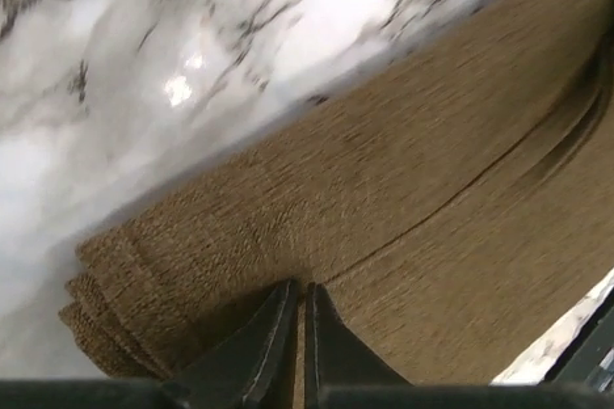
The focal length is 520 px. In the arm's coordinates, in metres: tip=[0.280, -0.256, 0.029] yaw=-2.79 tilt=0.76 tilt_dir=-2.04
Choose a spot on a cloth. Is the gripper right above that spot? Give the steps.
Cloth: at (458, 195)
Where the gripper would land: (279, 277)
Error right in the picture ≈ 0.071 m
Error up in the picture ≈ 0.014 m
Picture right, in the arm's axes = (cos(yaw), sin(yaw)) = (cos(-2.79), sin(-2.79)) = (-0.939, -0.344)
Picture up, in the arm's axes = (-sin(yaw), cos(yaw)) = (0.344, -0.939)
Move = error right × picture right + error up × picture up = 0.071 × (-0.939, -0.344) + 0.014 × (0.344, -0.939) = (-0.062, -0.038) m
Goal = tip + move = (0.280, -0.256) + (-0.062, -0.038) = (0.218, -0.294) m
Length of the move = √((-0.062)² + (-0.038)²) = 0.073 m
Lined up (within 0.02 m)? 0.073 ≥ 0.02, so no
